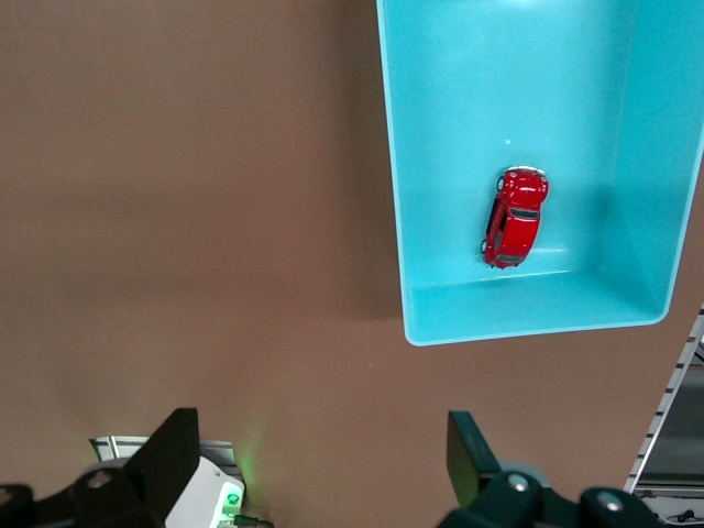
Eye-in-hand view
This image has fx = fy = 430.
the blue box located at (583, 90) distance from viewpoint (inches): 16
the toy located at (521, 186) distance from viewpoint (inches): 17
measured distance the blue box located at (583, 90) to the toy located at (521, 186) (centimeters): 10
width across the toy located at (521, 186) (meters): 0.05
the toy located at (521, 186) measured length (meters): 0.11
